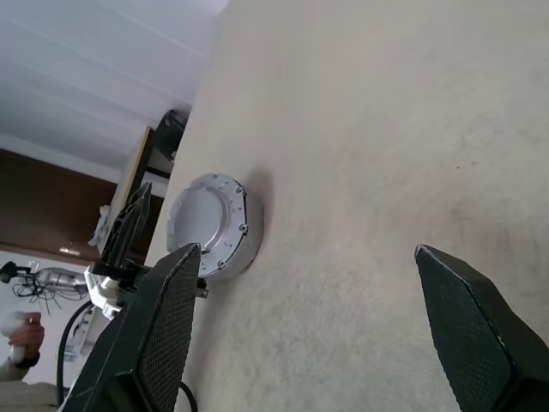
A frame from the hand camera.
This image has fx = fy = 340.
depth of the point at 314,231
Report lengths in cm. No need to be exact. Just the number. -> 23
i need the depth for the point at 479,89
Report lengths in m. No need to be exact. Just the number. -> 0.15
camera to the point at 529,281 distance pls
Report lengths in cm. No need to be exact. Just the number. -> 11
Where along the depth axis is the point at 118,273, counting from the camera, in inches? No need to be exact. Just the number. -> 11
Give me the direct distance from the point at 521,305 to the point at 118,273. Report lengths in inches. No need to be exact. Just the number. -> 10
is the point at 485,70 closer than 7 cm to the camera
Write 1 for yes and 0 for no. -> 0
